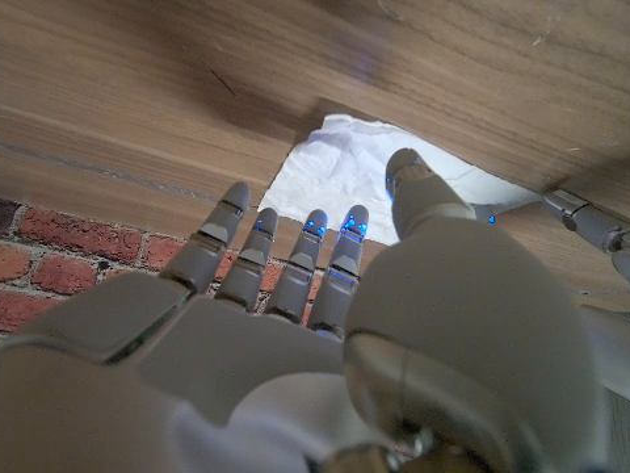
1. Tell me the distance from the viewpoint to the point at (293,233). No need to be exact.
approx. 17 inches
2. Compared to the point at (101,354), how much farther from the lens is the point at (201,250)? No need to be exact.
approx. 2 inches
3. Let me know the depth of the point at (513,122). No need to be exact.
approx. 7 inches
